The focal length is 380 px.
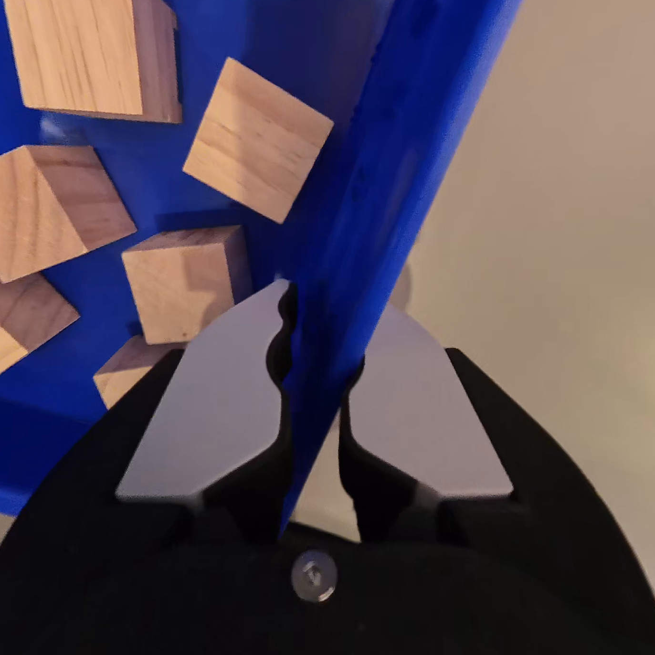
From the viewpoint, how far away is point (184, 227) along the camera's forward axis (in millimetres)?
171

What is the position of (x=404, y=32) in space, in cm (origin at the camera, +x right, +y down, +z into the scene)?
(2.2, -8.8, 11.0)

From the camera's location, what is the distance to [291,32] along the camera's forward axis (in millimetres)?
142

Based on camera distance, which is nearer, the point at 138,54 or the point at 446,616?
the point at 446,616

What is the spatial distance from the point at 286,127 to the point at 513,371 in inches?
6.68

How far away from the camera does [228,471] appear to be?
0.07 m

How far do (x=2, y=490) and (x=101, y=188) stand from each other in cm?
15.1

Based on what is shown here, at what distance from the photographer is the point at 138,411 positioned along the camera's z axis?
0.260ft

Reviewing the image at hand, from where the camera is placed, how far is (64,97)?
0.12m

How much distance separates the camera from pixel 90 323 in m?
0.19

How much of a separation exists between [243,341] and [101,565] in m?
0.05

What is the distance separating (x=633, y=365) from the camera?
21.1cm

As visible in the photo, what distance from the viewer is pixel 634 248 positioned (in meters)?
0.18

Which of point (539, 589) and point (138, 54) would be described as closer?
point (539, 589)

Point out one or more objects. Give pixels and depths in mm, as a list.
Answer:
- cream table [606, 195]: 173 mm
- largest [85, 42]: 113 mm

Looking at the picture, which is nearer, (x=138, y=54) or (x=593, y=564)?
(x=593, y=564)

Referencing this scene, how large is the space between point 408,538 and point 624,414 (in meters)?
0.23

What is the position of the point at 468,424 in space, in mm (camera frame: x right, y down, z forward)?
(28, 19, 78)
